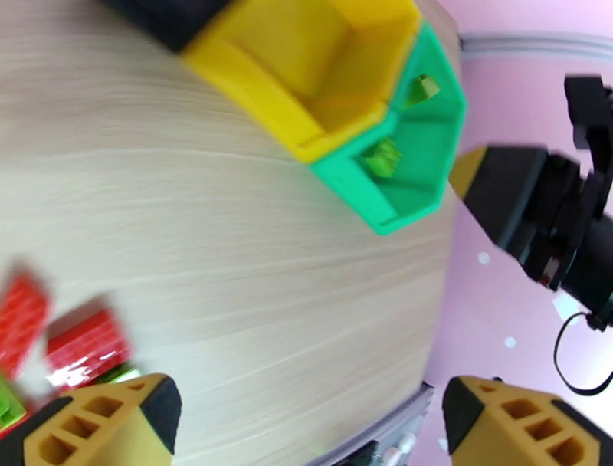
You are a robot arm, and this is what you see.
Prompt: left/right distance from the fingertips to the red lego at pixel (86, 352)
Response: 141 mm to the left.

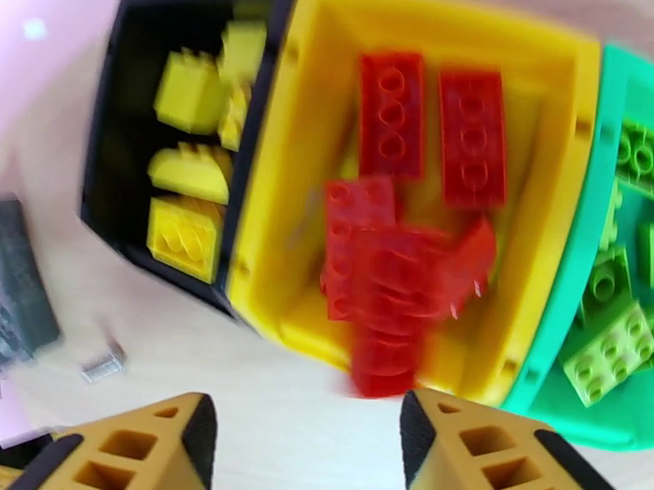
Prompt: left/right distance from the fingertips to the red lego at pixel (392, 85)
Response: 42 mm to the right.

